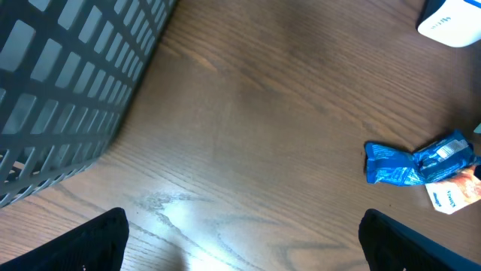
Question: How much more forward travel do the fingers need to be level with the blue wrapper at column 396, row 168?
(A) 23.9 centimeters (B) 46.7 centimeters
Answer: A

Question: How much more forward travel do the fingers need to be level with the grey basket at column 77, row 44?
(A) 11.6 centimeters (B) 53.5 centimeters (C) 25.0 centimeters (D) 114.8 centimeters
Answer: A

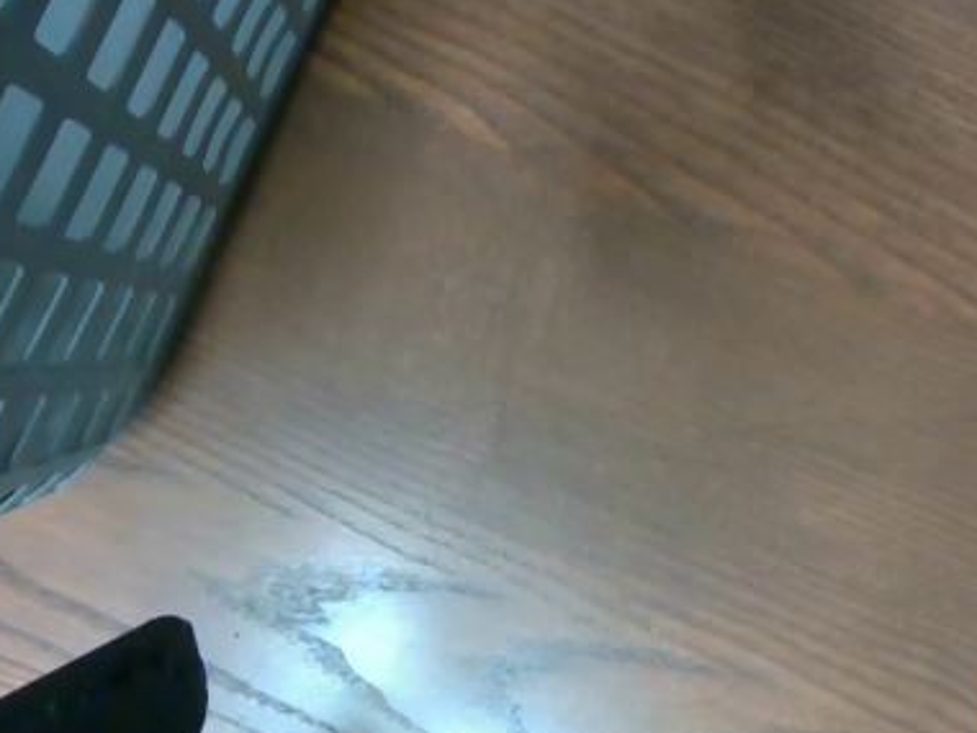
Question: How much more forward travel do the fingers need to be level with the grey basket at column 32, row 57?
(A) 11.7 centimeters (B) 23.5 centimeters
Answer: A

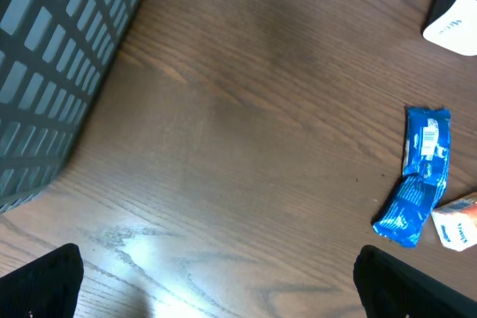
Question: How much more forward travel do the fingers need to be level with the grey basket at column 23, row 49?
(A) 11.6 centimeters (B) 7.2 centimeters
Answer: A

